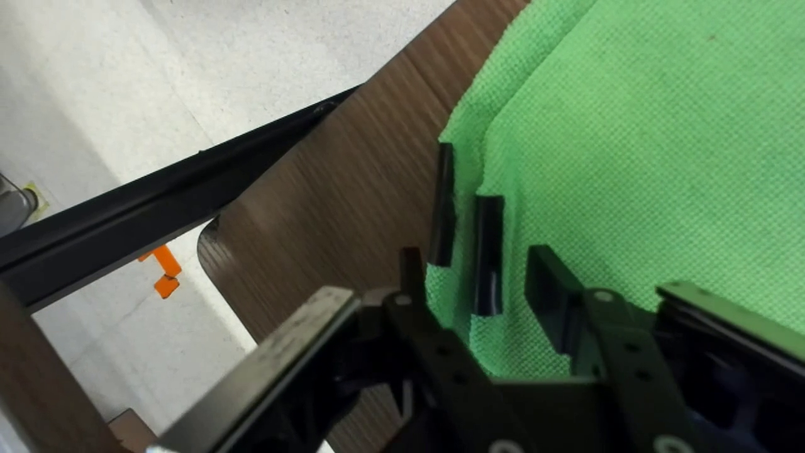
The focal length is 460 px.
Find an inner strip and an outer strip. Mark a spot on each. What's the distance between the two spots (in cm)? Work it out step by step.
Inner strip: at (489, 258), depth ≈ 17.5 cm
Outer strip: at (443, 207), depth ≈ 17.9 cm
Difference in the image plane ≈ 2.6 cm
Depth difference = 17.9 - 17.5 = 0.4 cm
Straight-line distance = √(difference in the image plane² + depth difference²) = √(2.6² + 0.4²) = 2.6 cm
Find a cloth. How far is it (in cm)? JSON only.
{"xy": [641, 157], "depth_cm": 16.3}
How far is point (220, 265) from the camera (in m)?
0.23
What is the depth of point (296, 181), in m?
0.21
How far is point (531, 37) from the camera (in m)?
0.17
